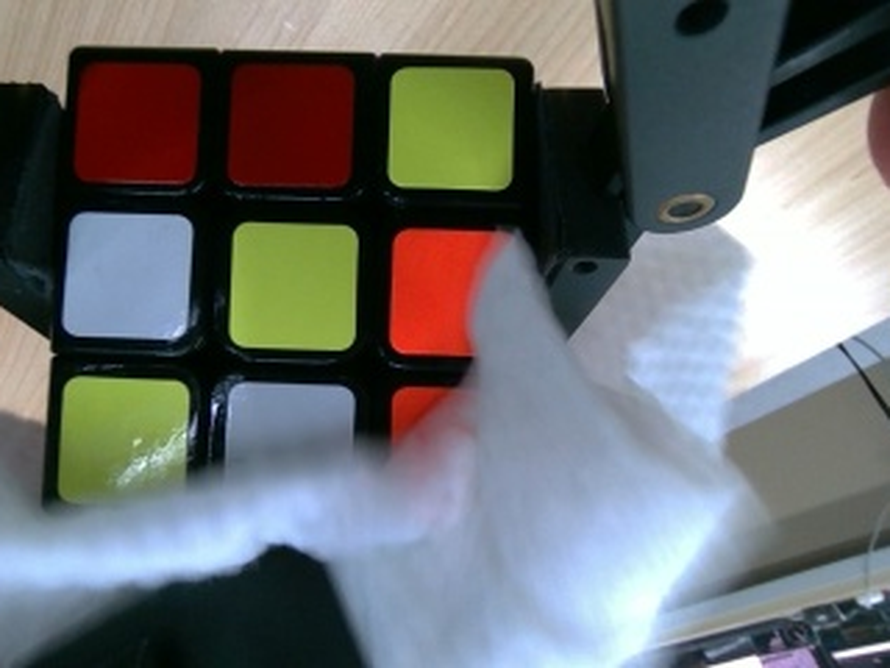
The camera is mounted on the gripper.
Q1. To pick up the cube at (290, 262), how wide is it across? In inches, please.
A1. 0.6

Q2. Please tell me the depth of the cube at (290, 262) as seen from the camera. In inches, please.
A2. 3.1

